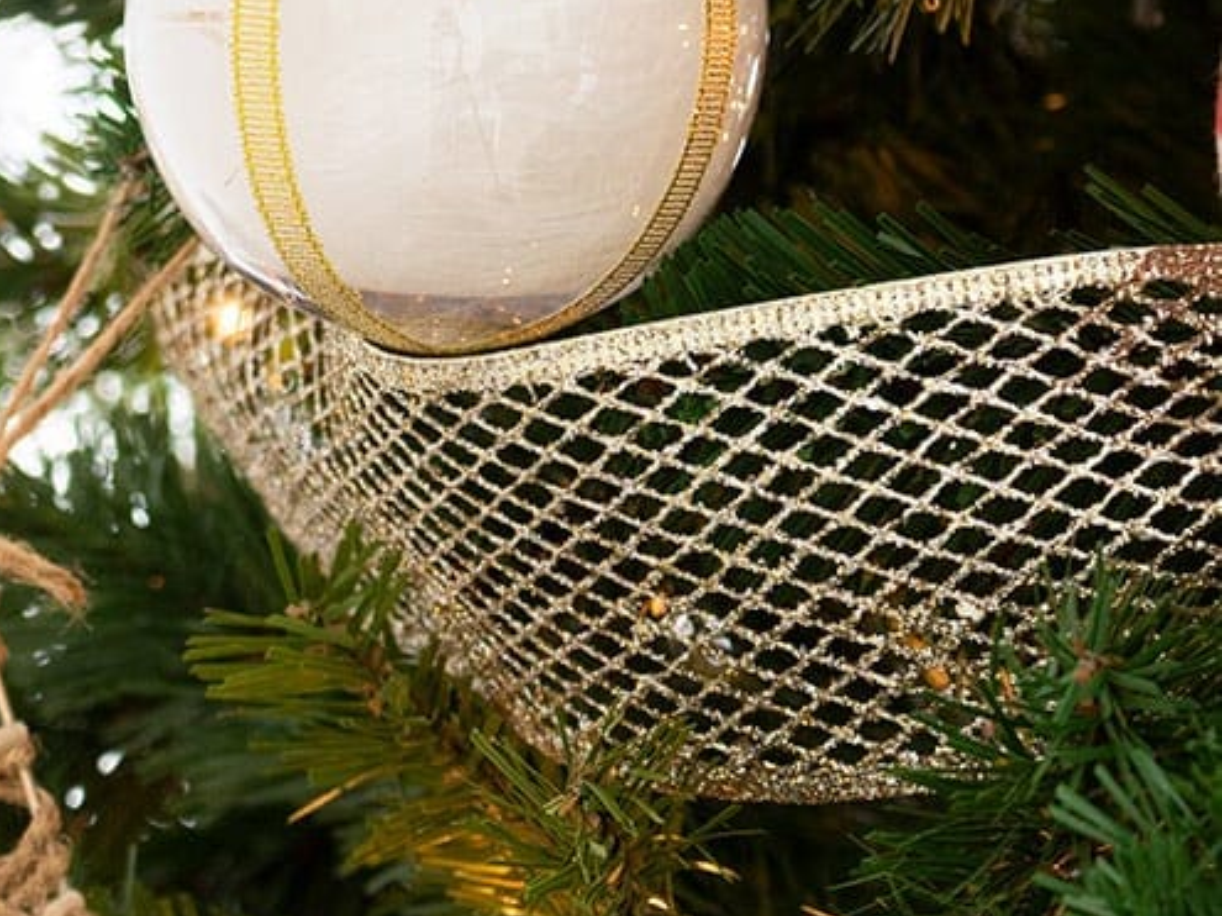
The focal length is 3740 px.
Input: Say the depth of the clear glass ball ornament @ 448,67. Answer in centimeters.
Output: 46 centimeters
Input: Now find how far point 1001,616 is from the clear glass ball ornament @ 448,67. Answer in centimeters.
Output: 10 centimeters
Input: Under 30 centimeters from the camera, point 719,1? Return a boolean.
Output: false
